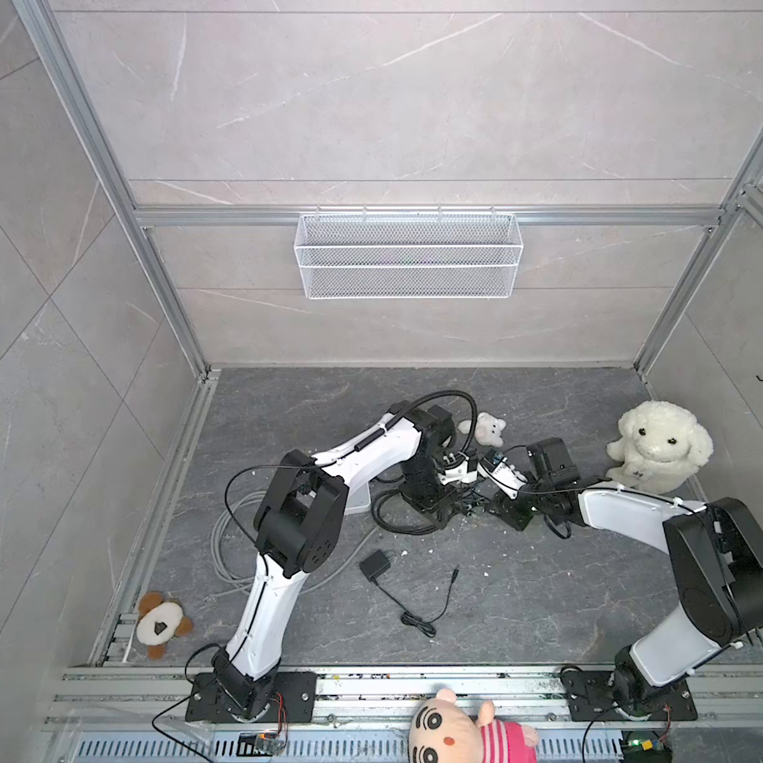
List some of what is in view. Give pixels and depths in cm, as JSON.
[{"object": "white wire mesh basket", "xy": [407, 261], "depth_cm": 96.3}, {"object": "pink striped cartoon doll", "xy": [443, 726], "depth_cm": 65.9}, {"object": "black power adapter", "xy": [375, 563], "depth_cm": 87.5}, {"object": "brown white plush toy", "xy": [161, 620], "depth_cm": 79.9}]
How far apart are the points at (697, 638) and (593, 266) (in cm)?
78.9
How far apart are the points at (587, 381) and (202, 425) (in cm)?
97.9
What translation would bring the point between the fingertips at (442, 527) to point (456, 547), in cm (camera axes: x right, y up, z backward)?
3.0, -4.9, -3.7
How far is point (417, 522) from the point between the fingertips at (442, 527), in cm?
8.3
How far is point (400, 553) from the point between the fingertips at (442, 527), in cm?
10.3
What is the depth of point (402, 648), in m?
0.799
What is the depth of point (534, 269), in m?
1.058
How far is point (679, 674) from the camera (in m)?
0.604
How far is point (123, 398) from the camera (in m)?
0.935
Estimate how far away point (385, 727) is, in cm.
72.4
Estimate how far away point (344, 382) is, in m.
1.195
